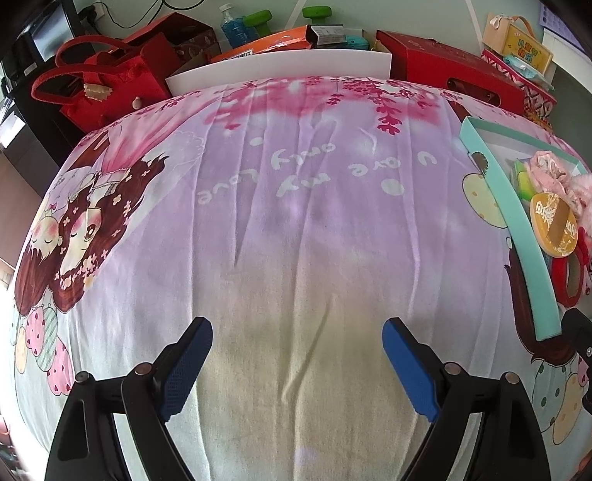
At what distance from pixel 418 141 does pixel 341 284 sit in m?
0.172

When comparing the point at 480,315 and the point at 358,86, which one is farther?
the point at 358,86

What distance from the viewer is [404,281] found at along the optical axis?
0.435 ft

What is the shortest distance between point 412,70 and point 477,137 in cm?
26.7

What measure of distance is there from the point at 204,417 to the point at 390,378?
0.107 m

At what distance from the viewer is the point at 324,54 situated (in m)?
0.294

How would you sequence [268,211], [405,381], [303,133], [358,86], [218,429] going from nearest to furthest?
[405,381] → [218,429] → [268,211] → [303,133] → [358,86]

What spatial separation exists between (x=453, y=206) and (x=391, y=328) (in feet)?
0.405

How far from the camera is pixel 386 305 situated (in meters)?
0.127

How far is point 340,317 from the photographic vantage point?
0.126 metres

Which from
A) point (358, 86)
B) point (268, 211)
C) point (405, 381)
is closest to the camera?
point (405, 381)

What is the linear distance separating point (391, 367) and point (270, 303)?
79 mm

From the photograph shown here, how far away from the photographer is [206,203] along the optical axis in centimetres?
17.9

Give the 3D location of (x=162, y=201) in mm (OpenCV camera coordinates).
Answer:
(-119, -37, 187)

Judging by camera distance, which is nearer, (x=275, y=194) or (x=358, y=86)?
(x=275, y=194)

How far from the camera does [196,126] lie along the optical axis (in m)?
0.252

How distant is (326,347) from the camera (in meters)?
0.118

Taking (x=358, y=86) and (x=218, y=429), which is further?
(x=358, y=86)

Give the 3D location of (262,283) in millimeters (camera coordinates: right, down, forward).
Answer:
(-20, 26, 141)

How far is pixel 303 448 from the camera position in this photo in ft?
0.293

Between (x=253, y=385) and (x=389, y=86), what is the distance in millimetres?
376

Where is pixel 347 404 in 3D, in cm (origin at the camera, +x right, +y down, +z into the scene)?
(2.8, 8.5, 10.1)

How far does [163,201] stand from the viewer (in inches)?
7.38
